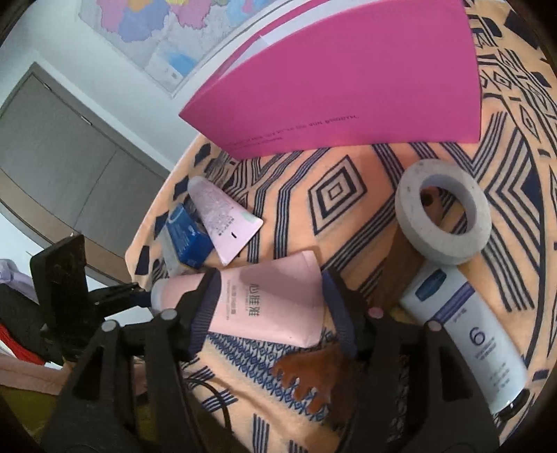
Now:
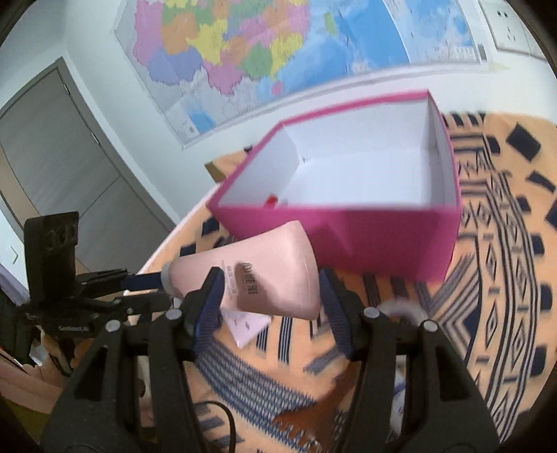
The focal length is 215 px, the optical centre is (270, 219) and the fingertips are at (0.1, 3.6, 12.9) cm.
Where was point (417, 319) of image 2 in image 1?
[460, 181]
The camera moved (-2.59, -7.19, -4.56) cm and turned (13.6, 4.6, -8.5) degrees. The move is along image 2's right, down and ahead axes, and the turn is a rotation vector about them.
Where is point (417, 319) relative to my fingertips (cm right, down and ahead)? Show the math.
Same point in image 1: (460, 181)
Lens distortion: too large to triangulate
Depth by eye ≈ 14.0 cm
Right of the camera ≈ 13.0 cm
Down from the camera ≈ 8.8 cm
From the fingertips = (right, down, depth) - fingertips = (13.0, 8.8, 14.0) - (0.1, 3.6, 12.9) = (12.9, 5.2, 1.1) cm
If I closed now, would that point be between the fingertips? no
